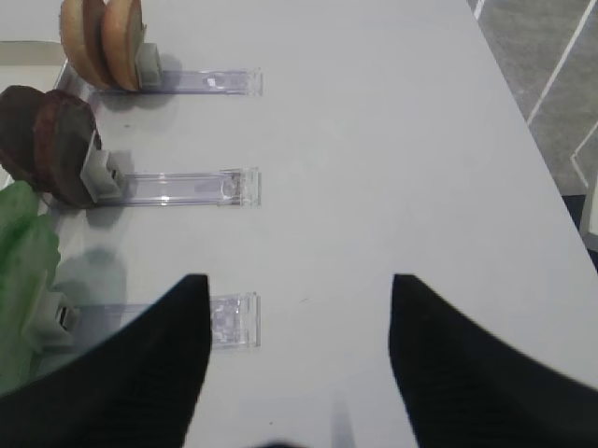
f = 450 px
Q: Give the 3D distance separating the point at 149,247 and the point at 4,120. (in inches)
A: The point at 149,247 and the point at 4,120 sit about 5.0 in from each other.
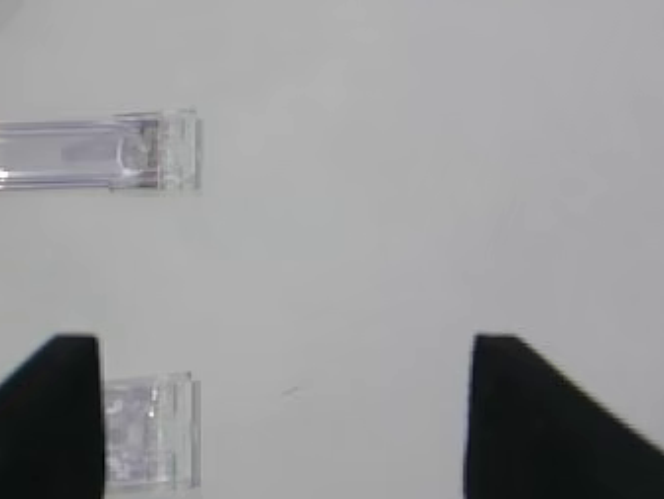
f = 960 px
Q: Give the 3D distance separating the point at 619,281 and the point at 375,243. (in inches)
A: The point at 619,281 and the point at 375,243 sit about 3.6 in from each other.
